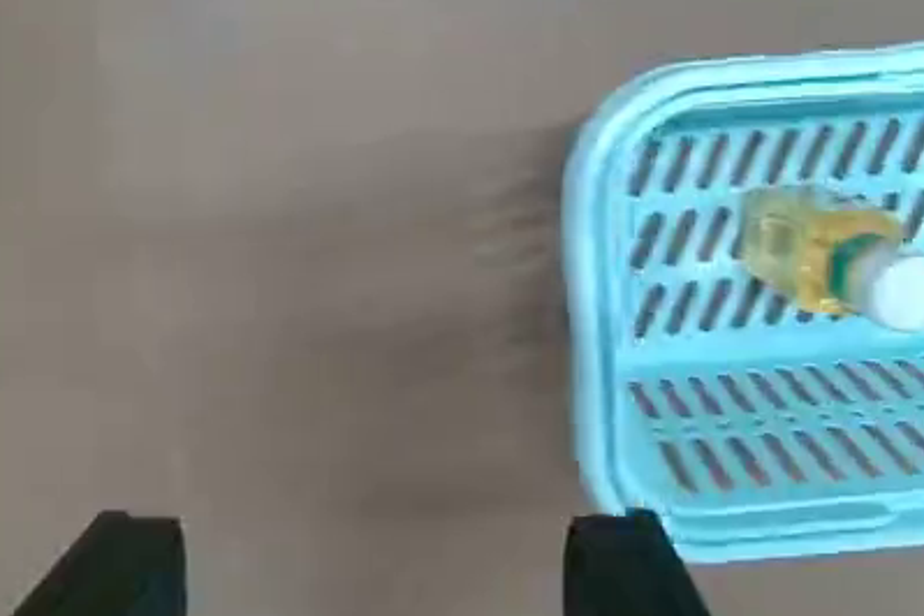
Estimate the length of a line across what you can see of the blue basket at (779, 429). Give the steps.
Actual span ≈ 23.4 cm
Edges: (859, 51), (898, 545)
Apparent span = √((898 - 859)² + (545 - 51)²) = 496 px
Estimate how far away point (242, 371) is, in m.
0.59
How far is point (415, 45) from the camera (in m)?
0.54
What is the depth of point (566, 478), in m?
0.61
